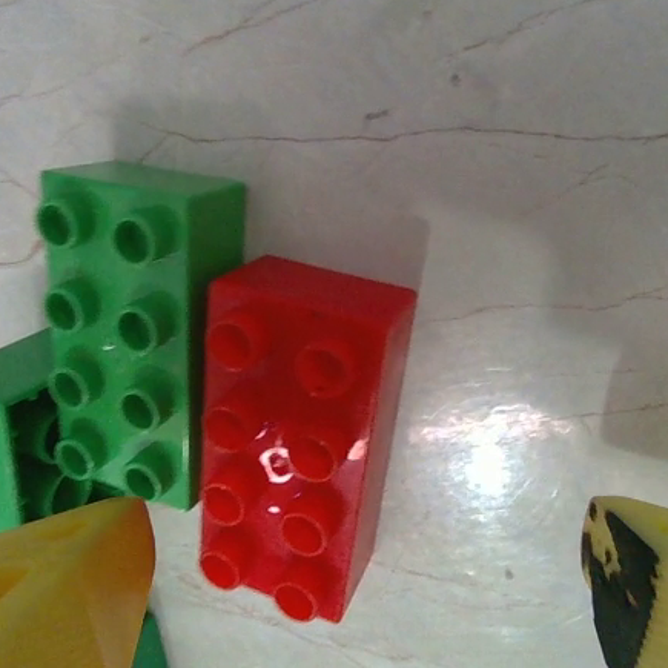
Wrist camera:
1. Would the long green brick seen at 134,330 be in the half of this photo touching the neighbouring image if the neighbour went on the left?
yes
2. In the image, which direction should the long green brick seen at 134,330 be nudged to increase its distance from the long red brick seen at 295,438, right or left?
left
